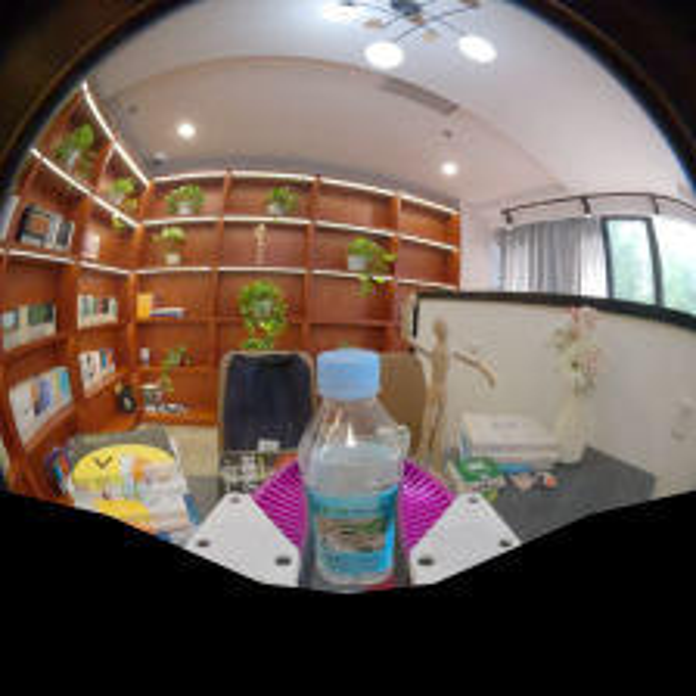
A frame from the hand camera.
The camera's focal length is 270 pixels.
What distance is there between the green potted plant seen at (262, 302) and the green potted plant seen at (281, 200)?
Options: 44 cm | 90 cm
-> 90 cm
